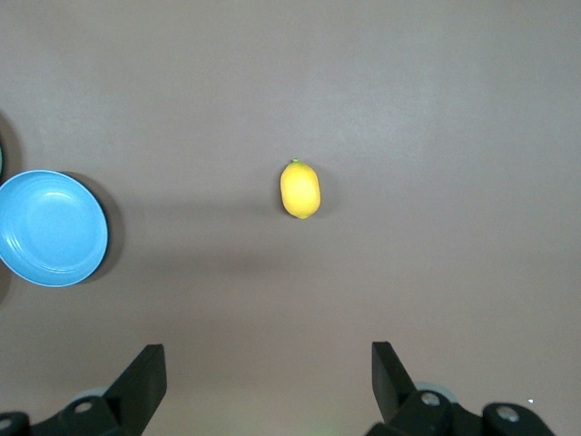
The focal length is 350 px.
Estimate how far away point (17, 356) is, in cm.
64.2
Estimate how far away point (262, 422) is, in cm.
65.2
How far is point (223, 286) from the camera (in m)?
0.608
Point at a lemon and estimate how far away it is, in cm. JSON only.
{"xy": [300, 181], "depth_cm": 51.5}
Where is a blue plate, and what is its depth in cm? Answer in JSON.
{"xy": [53, 224], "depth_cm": 58.7}
